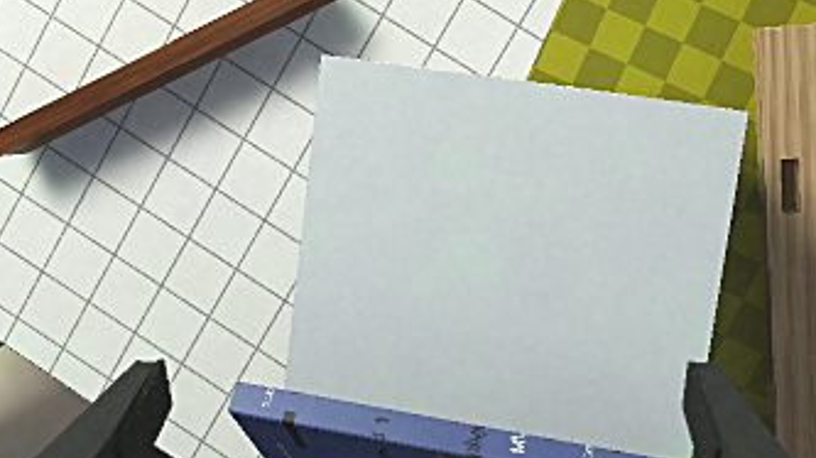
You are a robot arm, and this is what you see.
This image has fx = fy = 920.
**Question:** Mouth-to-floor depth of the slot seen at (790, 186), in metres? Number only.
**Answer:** 0.01

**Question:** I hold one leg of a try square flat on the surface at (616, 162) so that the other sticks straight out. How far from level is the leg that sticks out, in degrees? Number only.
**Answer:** 90

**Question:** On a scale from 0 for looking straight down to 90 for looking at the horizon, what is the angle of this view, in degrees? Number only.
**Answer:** 16

